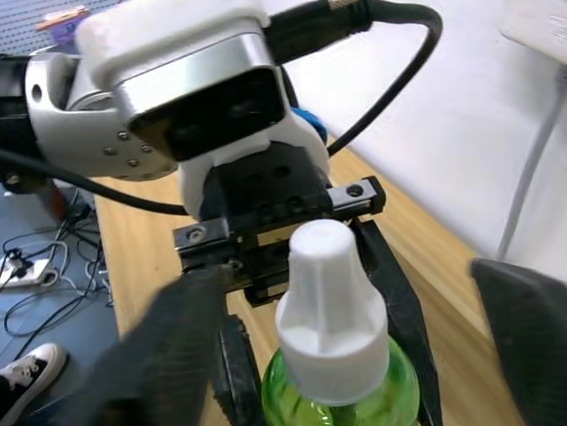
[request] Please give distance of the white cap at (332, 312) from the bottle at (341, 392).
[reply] 23 mm
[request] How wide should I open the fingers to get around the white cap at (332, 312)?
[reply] 25 mm
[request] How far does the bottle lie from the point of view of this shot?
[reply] 92 mm
